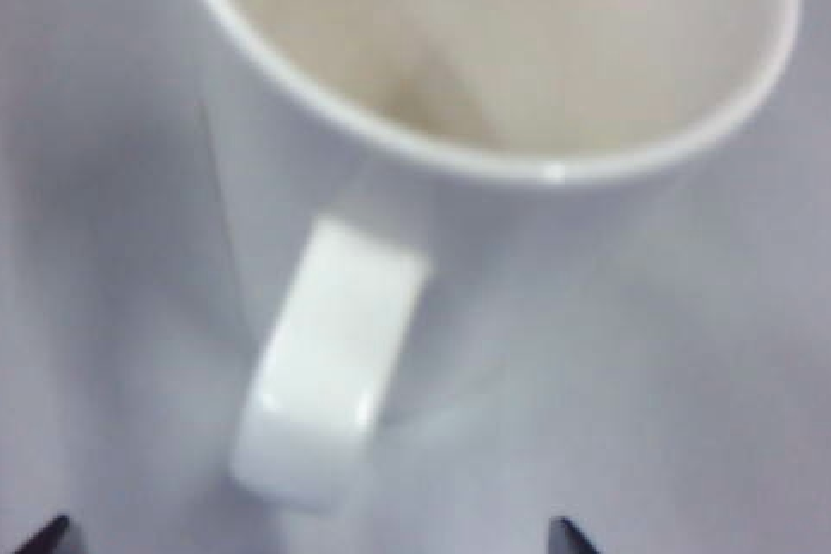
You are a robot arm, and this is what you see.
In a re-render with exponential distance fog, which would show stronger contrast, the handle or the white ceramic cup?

The handle

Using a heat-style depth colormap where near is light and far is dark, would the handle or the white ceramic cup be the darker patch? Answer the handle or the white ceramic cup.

The white ceramic cup

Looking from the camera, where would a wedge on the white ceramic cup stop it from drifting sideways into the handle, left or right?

Left

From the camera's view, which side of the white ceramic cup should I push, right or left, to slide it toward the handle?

Right

